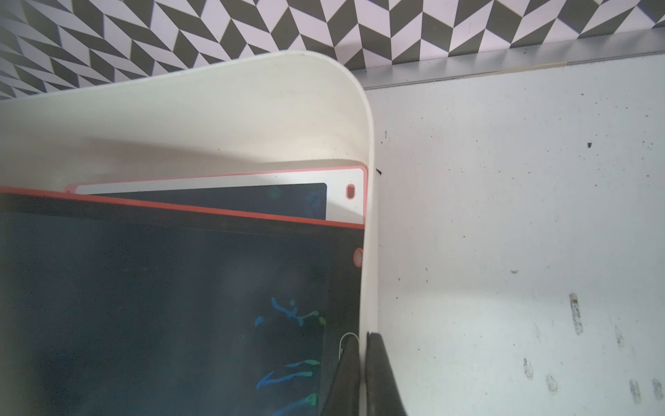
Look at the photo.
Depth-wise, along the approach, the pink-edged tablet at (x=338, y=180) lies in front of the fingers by 0.096 metres.
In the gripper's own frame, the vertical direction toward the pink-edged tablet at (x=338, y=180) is up.
